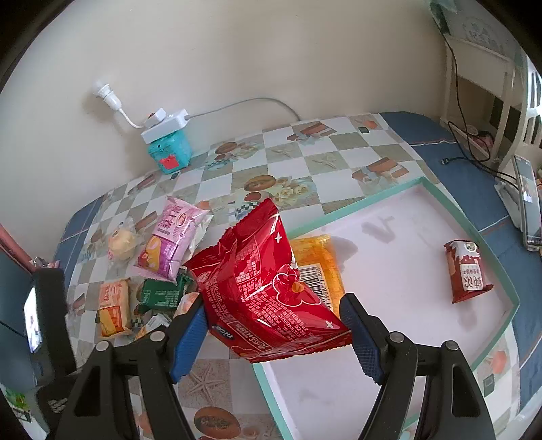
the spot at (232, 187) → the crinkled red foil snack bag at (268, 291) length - 281 millimetres
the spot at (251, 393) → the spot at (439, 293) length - 224 millimetres
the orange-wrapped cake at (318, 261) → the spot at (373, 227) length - 104 millimetres
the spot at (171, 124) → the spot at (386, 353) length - 472 millimetres
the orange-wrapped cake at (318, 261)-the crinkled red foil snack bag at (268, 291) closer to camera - the crinkled red foil snack bag
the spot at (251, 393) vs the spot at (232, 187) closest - the spot at (251, 393)
